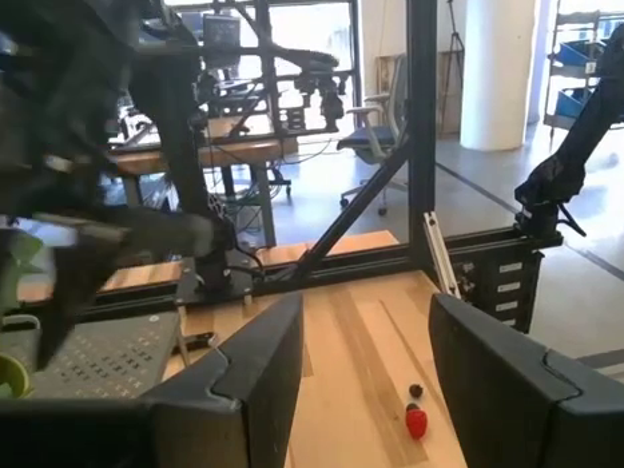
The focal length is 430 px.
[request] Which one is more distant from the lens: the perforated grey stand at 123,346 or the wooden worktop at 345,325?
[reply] the wooden worktop
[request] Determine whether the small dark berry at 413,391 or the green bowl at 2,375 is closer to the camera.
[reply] the green bowl
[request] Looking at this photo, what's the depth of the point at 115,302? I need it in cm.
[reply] 75.0 cm
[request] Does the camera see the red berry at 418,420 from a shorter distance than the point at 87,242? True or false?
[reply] false
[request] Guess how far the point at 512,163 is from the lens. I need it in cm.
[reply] 413.9 cm
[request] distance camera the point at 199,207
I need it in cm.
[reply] 62.0 cm
